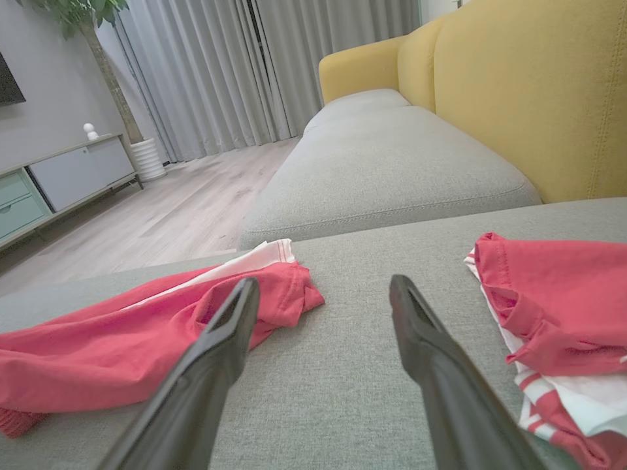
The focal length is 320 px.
Question: So how far away from us is the point at [188, 52] in this picture?
Answer: 3.38 metres

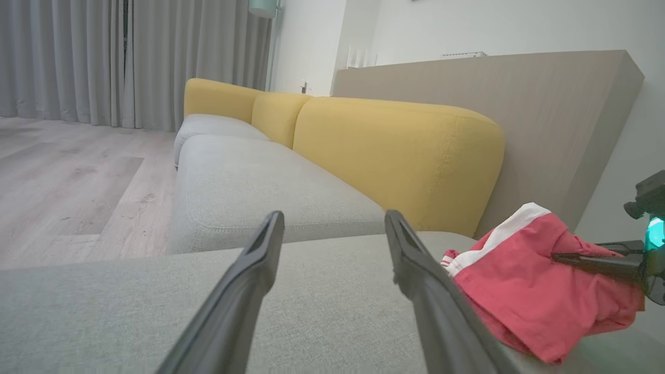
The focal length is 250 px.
Question: So how far away from us is the point at [158, 124] in this picture?
Answer: 2.93 metres

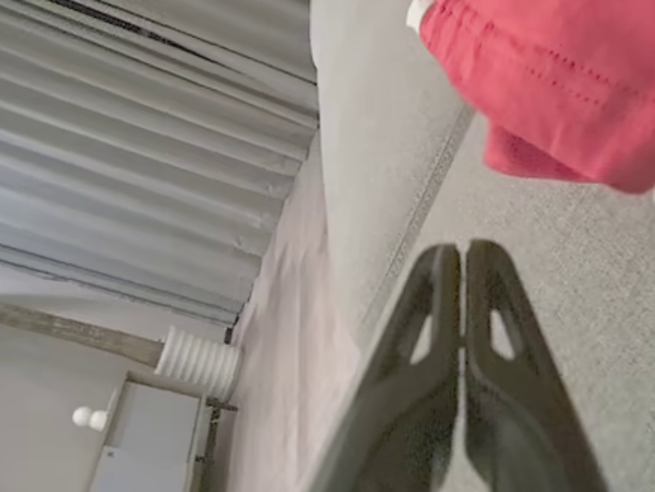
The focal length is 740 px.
Question: So how far away from us is the point at [35, 94] in this picture?
Answer: 3.79 metres

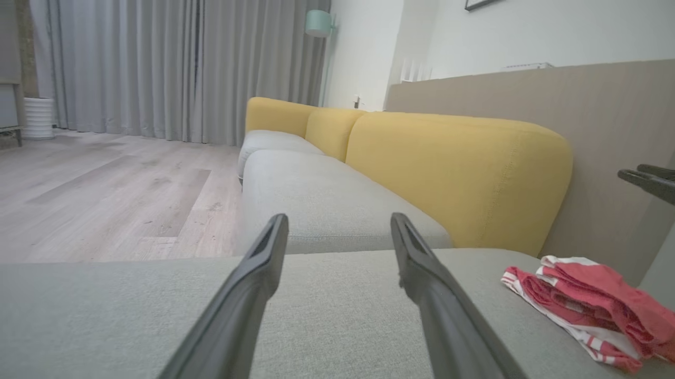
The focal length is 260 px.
Question: So how far away from us is the point at [382, 171] in this picture?
Answer: 1.23 metres

